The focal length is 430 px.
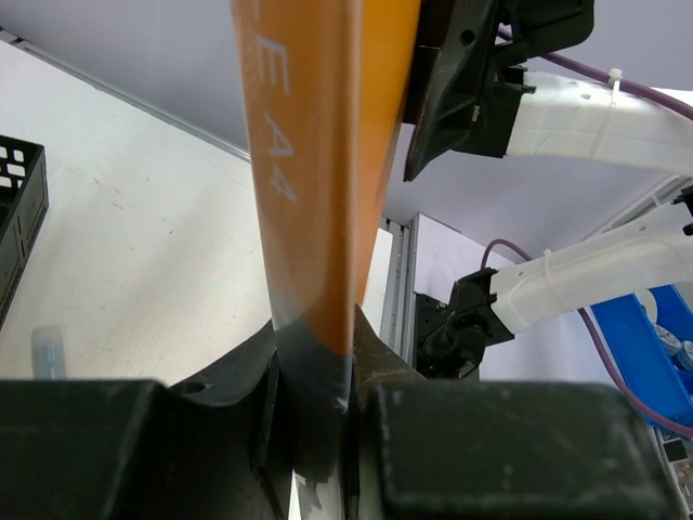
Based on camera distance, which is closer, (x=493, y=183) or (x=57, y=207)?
(x=57, y=207)

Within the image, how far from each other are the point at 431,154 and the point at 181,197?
1.372 feet

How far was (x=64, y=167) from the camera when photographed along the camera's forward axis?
0.51m

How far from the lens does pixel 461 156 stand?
0.69 metres

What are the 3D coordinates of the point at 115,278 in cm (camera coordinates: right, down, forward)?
(-24.1, 1.6, 45.6)

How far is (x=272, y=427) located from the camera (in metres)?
0.08

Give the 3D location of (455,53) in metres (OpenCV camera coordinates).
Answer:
(0.061, -0.109, 0.219)

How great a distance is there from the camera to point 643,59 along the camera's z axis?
550mm

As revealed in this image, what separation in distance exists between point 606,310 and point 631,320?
53mm

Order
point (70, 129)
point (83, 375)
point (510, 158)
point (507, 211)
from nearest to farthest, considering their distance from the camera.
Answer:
point (83, 375) < point (70, 129) < point (510, 158) < point (507, 211)

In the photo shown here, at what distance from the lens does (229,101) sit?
67.2 cm

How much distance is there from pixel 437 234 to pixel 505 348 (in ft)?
0.75

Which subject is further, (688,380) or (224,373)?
(688,380)

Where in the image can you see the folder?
(314, 163)

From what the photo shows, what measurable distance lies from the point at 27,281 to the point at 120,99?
13.59 inches

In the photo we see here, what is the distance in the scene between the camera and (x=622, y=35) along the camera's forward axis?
0.54 m

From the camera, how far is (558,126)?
1.061 ft

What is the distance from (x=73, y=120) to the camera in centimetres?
56.0
